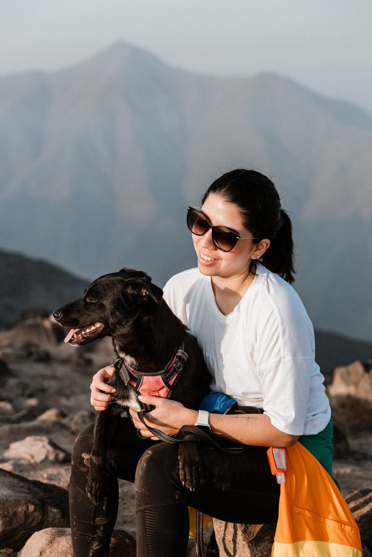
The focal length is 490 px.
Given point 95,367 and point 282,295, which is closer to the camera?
point 282,295

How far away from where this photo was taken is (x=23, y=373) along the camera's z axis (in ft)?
23.4

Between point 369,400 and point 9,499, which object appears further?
point 369,400

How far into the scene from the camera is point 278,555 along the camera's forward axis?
5.76ft

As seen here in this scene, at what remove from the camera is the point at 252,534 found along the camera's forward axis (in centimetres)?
209

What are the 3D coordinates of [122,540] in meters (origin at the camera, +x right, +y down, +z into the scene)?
(-0.30, 1.25, 2.31)

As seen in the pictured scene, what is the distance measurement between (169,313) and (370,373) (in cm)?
456

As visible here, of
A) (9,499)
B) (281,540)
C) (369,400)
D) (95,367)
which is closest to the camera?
(281,540)

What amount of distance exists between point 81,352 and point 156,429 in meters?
6.84

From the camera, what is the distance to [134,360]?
2.30 m

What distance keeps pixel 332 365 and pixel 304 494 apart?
29.9ft

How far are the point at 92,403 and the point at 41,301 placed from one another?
11776 millimetres

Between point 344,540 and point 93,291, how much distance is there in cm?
152

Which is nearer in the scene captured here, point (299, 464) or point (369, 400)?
point (299, 464)

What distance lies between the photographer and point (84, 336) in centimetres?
239

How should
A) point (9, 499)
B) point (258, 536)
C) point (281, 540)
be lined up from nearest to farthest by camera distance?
point (281, 540)
point (258, 536)
point (9, 499)

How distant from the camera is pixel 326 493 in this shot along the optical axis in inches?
72.4

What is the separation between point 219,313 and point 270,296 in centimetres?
30

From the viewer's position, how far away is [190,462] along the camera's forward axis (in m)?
1.78

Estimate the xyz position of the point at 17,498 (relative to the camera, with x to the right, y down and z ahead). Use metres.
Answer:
(-0.88, 1.15, 2.54)

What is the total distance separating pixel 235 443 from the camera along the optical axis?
1918 mm

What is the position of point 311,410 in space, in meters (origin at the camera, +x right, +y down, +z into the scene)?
(0.53, 0.56, 2.06)

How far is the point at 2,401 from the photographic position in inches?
226
